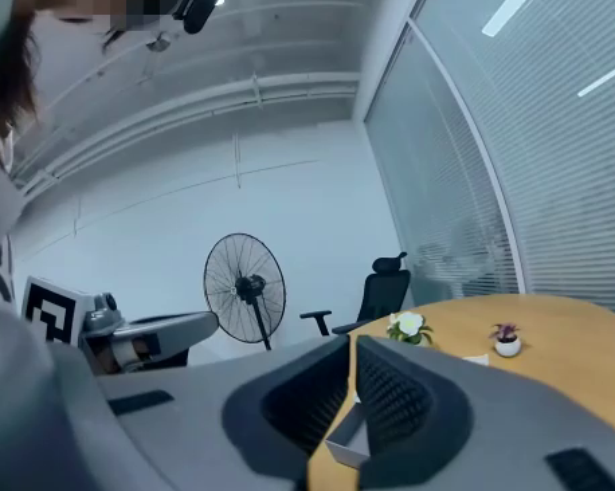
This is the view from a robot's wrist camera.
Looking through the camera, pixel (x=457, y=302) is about 77 cm away.
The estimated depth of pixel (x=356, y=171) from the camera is 197 cm.
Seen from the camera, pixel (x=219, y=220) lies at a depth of 203 cm.
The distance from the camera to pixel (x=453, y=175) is 85 cm.
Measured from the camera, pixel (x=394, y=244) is 180 cm away.
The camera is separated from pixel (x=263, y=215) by 200 cm.
